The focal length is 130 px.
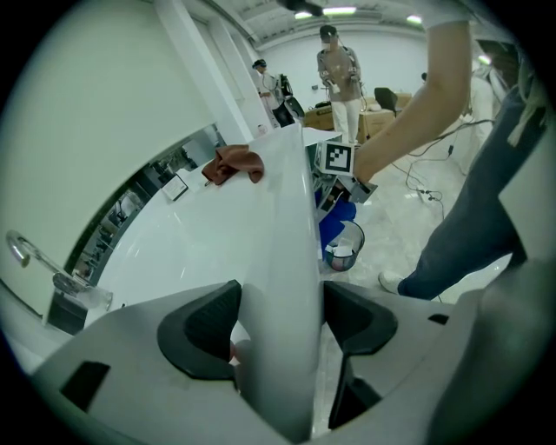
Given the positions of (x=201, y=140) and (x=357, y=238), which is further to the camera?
(x=201, y=140)

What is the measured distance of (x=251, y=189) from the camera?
17.7cm

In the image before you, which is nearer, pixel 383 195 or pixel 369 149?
pixel 369 149

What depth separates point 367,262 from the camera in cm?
72.7

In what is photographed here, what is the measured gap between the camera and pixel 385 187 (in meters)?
1.054

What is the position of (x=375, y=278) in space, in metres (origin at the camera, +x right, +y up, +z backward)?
(0.572, -0.345, -0.647)

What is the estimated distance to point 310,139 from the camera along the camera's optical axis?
1.741ft

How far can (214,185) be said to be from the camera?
0.268 meters

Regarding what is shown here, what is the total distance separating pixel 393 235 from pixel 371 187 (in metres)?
0.799

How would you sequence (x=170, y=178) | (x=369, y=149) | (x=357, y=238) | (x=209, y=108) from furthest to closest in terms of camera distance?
(x=209, y=108) → (x=357, y=238) → (x=170, y=178) → (x=369, y=149)

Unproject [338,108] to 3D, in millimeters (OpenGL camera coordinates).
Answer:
(751, 1457, -1297)

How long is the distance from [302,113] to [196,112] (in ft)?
6.452

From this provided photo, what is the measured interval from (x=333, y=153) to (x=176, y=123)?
958 mm

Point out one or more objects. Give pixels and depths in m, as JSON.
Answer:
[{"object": "blue cloth", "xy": [340, 213], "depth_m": 0.314}]

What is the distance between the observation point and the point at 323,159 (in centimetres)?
22.9

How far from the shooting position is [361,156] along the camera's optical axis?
8.69 inches

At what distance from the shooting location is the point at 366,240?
2.682 ft

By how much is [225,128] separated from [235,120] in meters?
0.123
